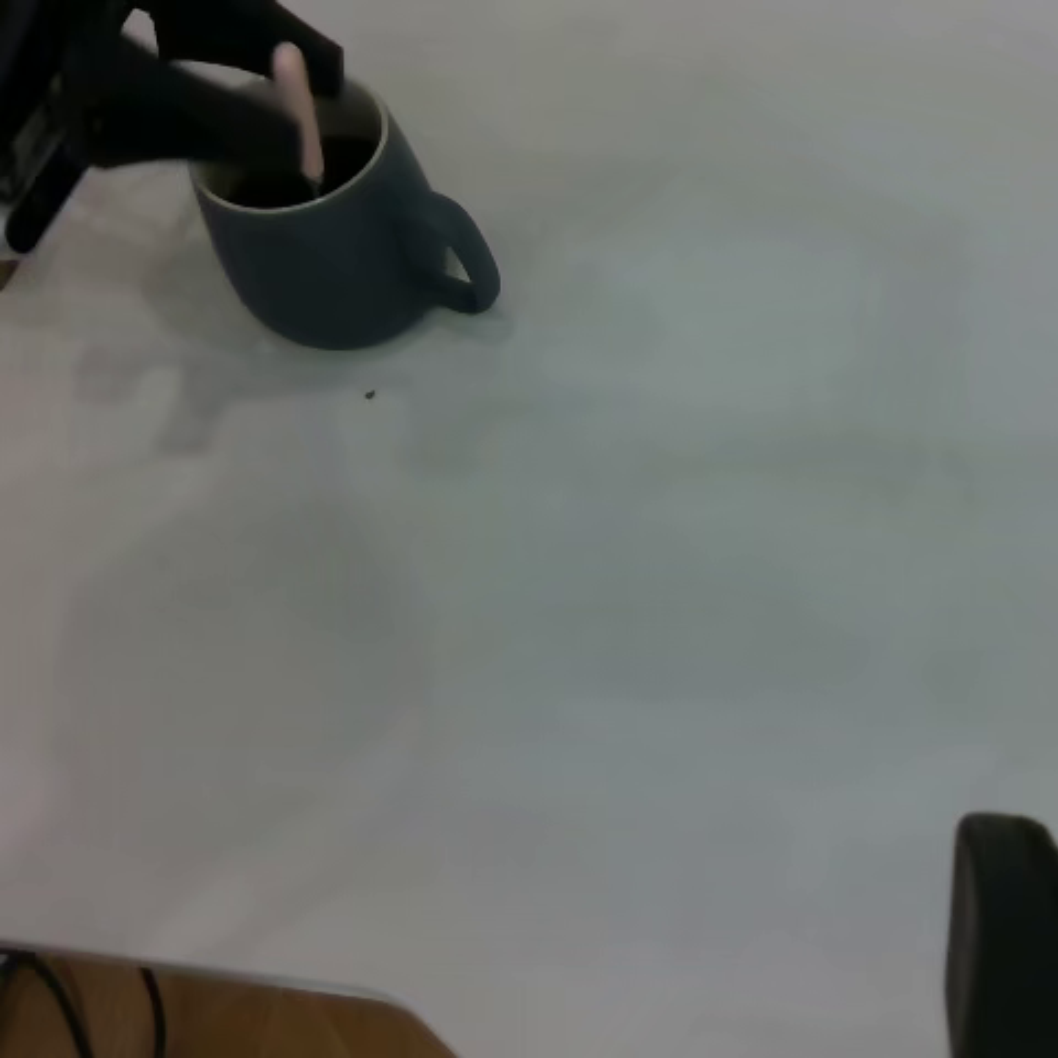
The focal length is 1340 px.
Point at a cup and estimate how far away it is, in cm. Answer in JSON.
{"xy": [336, 270], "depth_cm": 48.1}
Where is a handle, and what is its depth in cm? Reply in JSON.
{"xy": [433, 221], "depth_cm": 48.4}
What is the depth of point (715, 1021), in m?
0.40
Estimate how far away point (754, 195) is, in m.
0.56
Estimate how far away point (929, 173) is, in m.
0.56
